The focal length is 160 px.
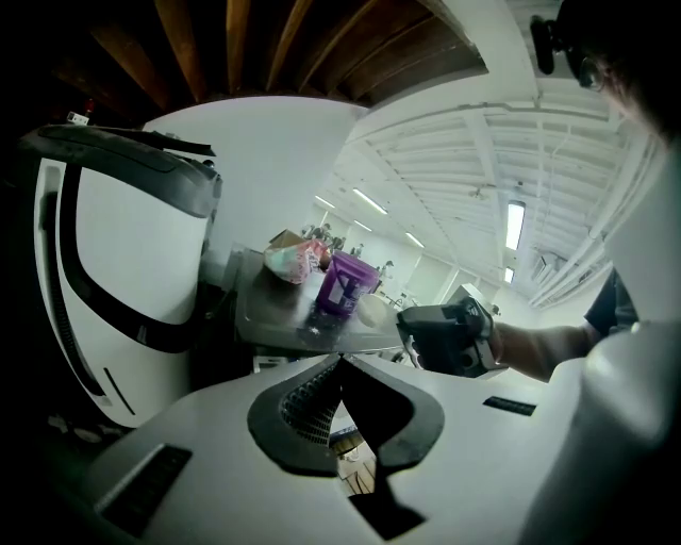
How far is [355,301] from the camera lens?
1.565ft

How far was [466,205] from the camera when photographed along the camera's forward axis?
2.131 metres

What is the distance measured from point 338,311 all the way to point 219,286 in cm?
153.0

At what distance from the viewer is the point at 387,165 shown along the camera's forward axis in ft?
7.705

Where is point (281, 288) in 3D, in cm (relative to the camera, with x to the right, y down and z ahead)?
(-16.5, 4.3, 44.8)

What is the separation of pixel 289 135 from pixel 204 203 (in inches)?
52.49

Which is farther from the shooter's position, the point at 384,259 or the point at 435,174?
the point at 384,259

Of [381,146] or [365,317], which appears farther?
[381,146]

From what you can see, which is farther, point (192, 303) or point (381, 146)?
point (381, 146)

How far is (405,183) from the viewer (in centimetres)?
266.1

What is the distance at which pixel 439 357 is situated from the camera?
190mm

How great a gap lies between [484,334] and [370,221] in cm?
519.8

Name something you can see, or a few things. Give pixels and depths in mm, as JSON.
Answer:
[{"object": "tub", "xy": [347, 285], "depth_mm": 450}, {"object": "scoop", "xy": [371, 309], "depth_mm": 190}]

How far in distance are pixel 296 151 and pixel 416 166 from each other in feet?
5.994

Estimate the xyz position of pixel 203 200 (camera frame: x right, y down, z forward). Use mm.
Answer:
(-319, -174, 295)

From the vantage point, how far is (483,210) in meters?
1.921

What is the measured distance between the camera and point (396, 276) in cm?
527.3

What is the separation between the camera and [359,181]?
343.1cm
